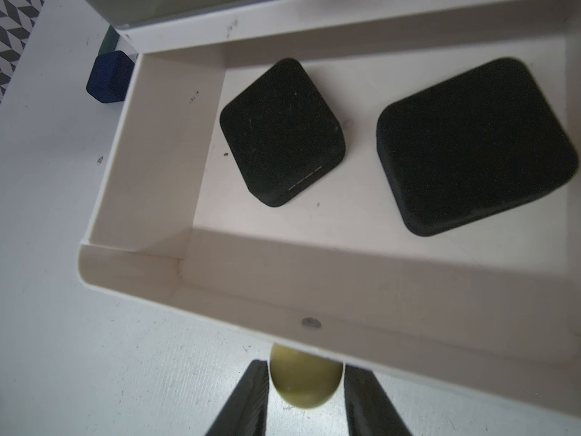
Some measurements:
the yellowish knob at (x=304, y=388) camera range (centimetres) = 8
